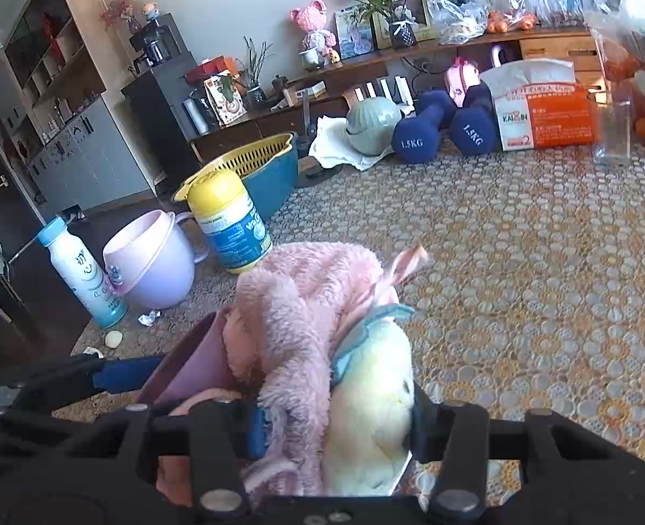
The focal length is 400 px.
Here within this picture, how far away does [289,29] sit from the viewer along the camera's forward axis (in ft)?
6.73

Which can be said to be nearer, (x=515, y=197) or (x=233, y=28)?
(x=515, y=197)

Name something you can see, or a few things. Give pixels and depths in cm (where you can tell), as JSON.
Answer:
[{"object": "cup", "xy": [193, 360]}, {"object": "fluffy pink cloth", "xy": [306, 312], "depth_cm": 12.3}]

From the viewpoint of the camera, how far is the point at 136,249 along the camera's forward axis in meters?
0.40

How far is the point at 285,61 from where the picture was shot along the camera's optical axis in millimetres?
2181

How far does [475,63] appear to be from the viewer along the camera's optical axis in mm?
1526

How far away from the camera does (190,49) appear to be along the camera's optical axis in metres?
2.41

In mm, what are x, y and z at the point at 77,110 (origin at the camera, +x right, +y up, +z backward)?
(-2241, 1420, -2994)

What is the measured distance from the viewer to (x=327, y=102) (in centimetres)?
188.1

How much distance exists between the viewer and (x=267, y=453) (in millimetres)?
96

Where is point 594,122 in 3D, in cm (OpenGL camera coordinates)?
(29.9, 16.3, -35.3)

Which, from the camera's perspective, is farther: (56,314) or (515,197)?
(56,314)

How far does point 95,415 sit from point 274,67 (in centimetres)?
231.5

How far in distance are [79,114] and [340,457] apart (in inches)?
147.42

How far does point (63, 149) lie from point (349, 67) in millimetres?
3129

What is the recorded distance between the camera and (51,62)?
2.74 meters

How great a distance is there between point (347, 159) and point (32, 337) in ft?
8.22

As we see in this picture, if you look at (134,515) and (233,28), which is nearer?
(134,515)
